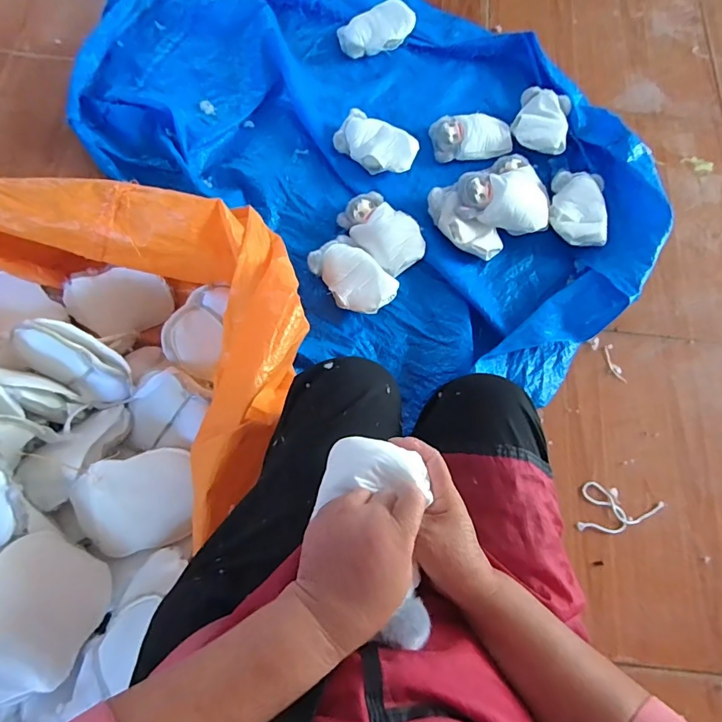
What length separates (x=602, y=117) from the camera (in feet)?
3.213

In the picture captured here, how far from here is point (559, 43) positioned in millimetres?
1122

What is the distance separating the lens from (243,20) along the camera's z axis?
1.070 m

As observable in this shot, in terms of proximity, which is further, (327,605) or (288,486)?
(288,486)

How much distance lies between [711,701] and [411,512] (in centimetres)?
78.2

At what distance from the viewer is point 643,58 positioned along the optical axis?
1.098 m

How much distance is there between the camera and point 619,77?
1.092m

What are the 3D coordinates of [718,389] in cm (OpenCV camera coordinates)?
(70.8, 5.6, 86.5)

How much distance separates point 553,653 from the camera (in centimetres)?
34.0

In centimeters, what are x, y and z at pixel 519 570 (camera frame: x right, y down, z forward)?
(14.9, 19.7, 41.1)

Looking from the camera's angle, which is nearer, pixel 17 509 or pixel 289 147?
pixel 17 509

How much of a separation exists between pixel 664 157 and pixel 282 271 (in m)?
0.959

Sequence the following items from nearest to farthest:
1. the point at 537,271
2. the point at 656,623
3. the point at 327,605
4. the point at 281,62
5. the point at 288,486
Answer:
the point at 327,605
the point at 288,486
the point at 656,623
the point at 537,271
the point at 281,62

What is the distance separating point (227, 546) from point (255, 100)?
0.994 meters

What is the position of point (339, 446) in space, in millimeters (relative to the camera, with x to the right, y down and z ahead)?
(-20, 81, 411)

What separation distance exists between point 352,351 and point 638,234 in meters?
0.627

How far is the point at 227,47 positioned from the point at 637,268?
42.13 inches

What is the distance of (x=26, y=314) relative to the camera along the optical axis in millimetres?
786

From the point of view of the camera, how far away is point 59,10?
3.651 ft

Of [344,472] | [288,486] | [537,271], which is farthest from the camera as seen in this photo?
[537,271]

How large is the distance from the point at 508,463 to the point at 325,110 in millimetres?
919

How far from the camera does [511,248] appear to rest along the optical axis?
0.924 metres

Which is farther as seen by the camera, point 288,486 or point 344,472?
point 288,486
